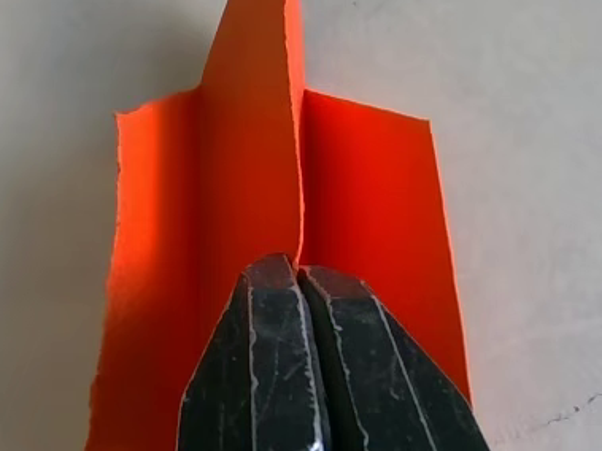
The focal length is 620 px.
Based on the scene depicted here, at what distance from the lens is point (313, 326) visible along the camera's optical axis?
77 mm

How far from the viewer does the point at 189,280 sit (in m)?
0.121

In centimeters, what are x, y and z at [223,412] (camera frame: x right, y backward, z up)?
(-0.8, -6.3, -1.9)

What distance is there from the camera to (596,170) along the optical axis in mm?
170

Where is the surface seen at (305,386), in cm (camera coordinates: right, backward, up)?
(0.0, -6.6, -1.7)

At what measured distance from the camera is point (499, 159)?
165 mm

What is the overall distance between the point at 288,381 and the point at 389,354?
1.3 cm

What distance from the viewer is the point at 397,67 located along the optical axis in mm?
175

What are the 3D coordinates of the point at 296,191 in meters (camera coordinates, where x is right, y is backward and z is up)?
(-0.001, -0.114, 0.006)

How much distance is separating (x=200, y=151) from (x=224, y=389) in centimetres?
8.3

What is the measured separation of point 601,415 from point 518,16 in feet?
0.384

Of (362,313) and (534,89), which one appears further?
(534,89)

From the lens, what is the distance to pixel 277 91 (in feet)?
0.398

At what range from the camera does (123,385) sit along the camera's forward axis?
0.365 ft

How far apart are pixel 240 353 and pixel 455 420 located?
0.92 inches

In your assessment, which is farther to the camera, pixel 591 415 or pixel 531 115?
pixel 531 115

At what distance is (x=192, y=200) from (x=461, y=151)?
0.238 feet

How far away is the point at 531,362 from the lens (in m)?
0.138

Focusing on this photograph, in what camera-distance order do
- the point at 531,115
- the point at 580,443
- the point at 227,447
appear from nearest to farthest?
the point at 227,447, the point at 580,443, the point at 531,115

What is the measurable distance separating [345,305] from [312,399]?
16 millimetres

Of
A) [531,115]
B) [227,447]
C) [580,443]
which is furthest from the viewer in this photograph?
[531,115]

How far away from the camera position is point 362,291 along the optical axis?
0.082m

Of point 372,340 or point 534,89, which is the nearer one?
point 372,340
